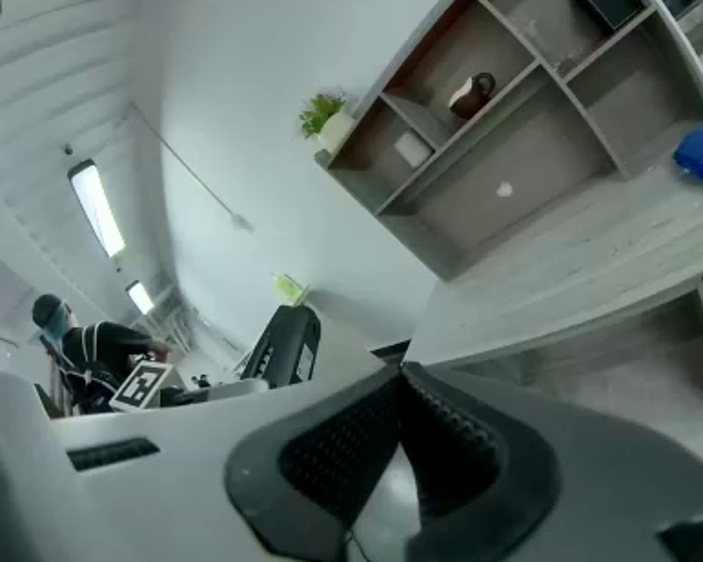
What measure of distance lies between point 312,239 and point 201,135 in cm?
88.2

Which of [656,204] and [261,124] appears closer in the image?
[656,204]

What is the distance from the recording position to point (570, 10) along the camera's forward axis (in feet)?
0.97

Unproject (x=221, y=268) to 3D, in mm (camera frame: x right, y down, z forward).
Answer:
(-1216, -94, 2544)

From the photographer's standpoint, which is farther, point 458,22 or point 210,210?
point 210,210

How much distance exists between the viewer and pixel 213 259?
250.0cm

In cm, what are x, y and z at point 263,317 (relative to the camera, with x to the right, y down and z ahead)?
(-88.3, 37.1, 280.2)

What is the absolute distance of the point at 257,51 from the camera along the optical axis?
828 millimetres

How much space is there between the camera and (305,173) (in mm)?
1140

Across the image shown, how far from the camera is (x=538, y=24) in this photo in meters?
0.36

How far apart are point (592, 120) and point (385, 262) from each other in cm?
100.0

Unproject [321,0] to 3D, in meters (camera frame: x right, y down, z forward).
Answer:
(-0.136, -0.826, 0.586)

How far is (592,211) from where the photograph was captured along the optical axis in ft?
1.50

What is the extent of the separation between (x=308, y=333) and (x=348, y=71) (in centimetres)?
80.7

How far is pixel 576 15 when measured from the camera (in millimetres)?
296

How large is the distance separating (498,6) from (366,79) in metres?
0.43

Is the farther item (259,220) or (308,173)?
(259,220)

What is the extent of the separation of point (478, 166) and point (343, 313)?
1.35 m

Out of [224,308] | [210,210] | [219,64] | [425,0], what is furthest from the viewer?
[224,308]

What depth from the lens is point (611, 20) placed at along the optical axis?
0.23 m

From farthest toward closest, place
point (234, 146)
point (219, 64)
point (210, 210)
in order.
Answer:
1. point (210, 210)
2. point (234, 146)
3. point (219, 64)

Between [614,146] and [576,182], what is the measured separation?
0.478ft

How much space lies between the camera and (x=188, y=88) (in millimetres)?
1179
